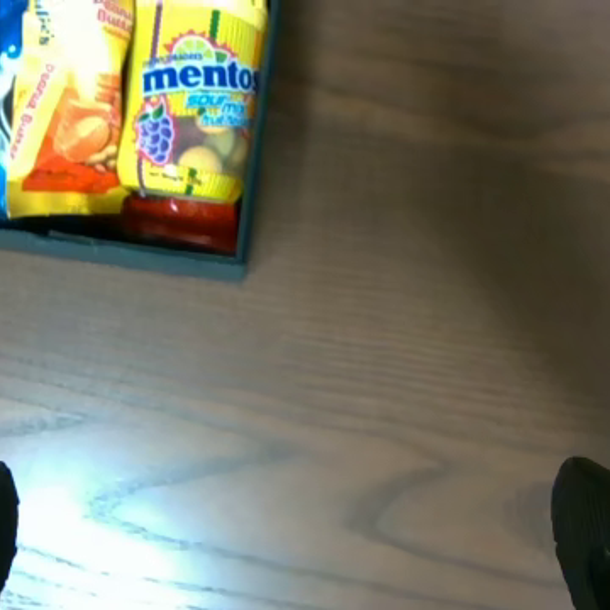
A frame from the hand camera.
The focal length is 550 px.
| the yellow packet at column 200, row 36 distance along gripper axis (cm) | 16.5 |
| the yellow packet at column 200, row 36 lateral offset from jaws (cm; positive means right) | -3.0 |
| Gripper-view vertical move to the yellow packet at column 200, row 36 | up |
